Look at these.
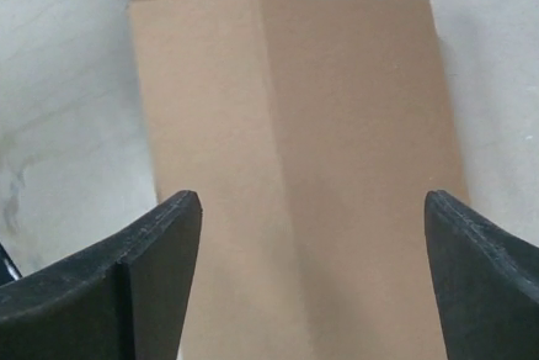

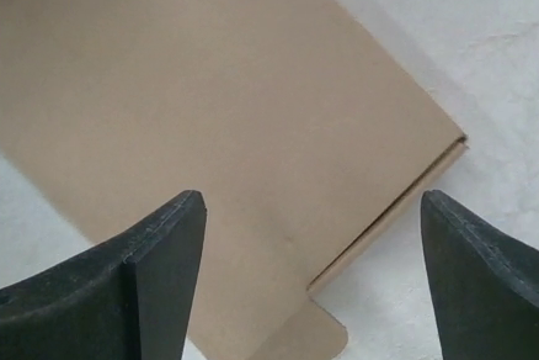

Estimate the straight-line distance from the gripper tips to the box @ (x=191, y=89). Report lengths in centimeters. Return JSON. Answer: {"estimate_cm": 10.0}
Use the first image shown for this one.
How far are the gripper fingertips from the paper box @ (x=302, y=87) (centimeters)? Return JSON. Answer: {"estimate_cm": 7.8}
